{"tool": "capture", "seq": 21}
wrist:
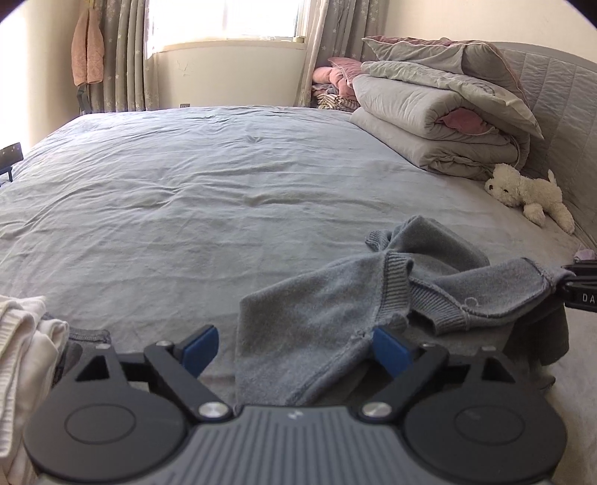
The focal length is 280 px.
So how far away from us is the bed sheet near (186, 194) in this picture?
About 429 millimetres.
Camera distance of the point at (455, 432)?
Estimated at 47 millimetres.
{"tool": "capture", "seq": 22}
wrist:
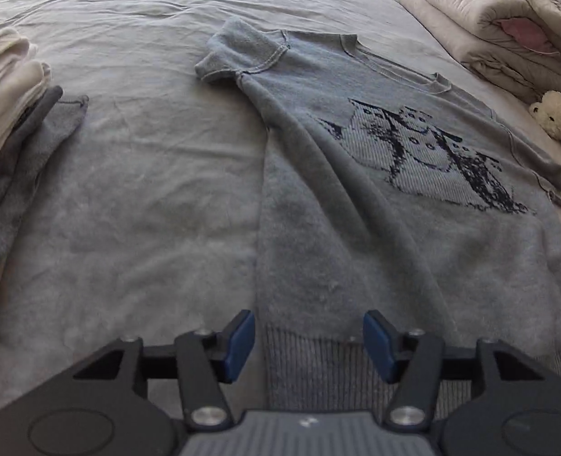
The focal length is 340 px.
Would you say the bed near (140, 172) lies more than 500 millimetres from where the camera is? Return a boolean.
False
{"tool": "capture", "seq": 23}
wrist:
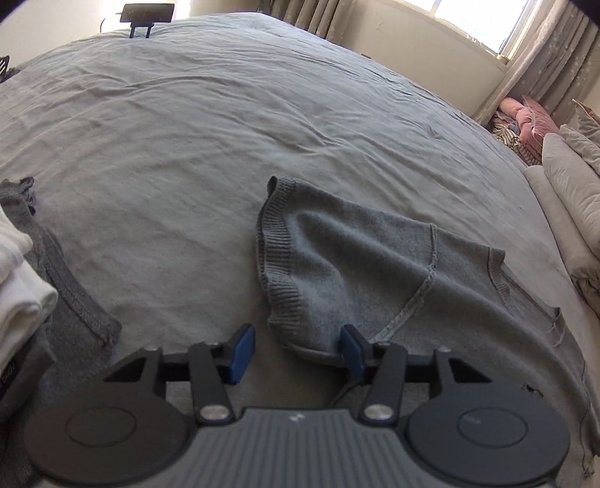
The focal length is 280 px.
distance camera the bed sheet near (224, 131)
I'd estimate 282 millimetres.
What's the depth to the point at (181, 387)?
Estimated at 128 millimetres.
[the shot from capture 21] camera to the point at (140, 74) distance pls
About 1648 millimetres.
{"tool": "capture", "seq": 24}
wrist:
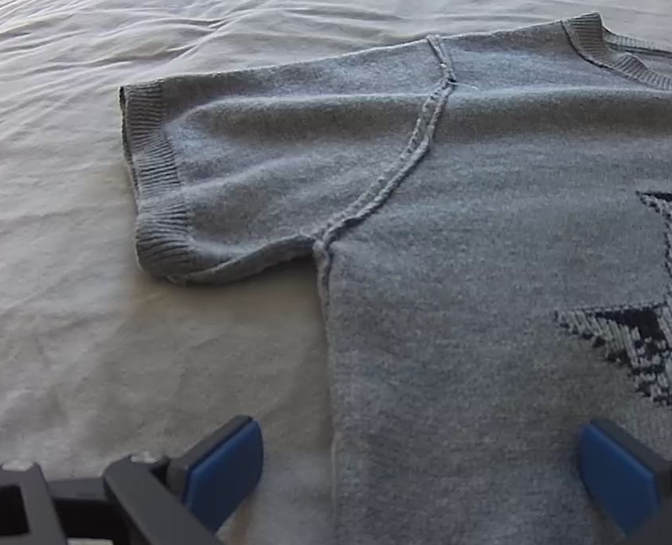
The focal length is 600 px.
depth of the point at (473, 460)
Close to 144 millimetres.
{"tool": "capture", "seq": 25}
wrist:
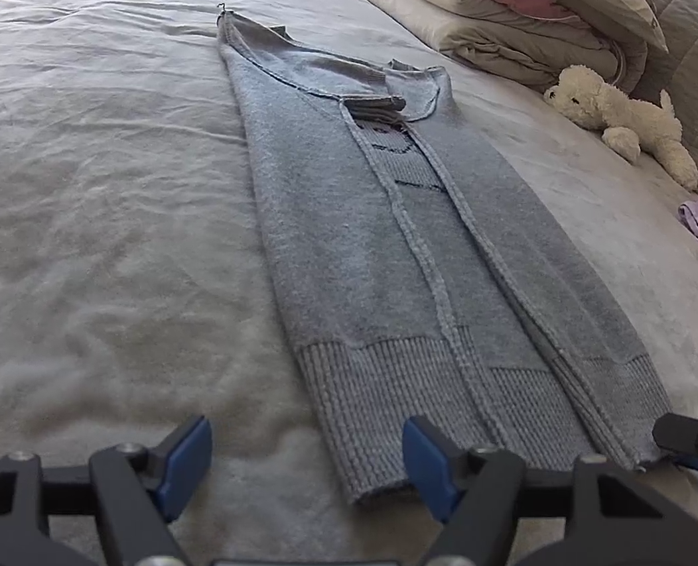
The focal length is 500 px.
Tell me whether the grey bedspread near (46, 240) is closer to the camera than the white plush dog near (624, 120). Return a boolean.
True
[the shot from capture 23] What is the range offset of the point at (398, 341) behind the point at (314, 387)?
The point at (398, 341) is 31 millimetres farther back.
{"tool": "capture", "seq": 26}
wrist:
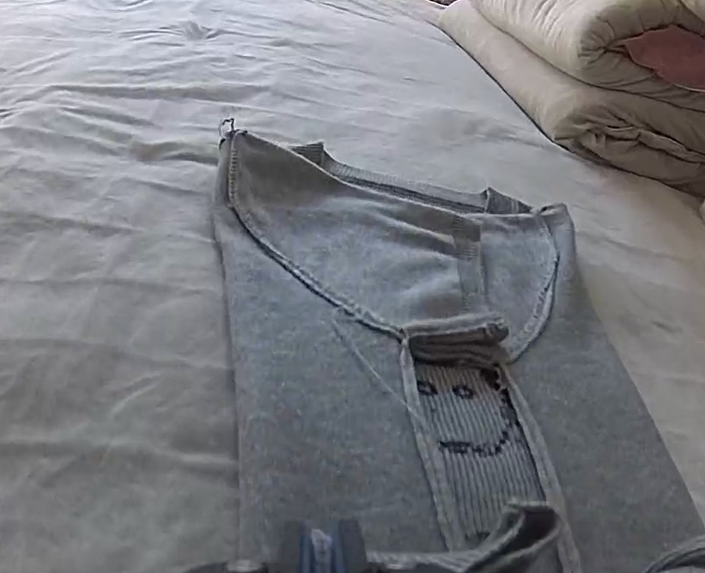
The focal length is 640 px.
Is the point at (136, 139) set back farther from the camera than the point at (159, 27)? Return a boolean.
False
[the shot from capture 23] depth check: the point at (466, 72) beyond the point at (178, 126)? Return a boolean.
True
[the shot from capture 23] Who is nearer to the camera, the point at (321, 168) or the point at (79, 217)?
The point at (79, 217), I think.
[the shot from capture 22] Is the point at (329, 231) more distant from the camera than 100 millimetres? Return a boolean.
True
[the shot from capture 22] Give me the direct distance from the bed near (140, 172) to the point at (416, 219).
Estimated: 215 millimetres.
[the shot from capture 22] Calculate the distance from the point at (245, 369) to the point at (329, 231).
Looks like 107 millimetres.
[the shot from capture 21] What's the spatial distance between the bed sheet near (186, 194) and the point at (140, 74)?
Approximately 2176 millimetres.
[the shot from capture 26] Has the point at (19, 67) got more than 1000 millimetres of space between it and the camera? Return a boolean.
False
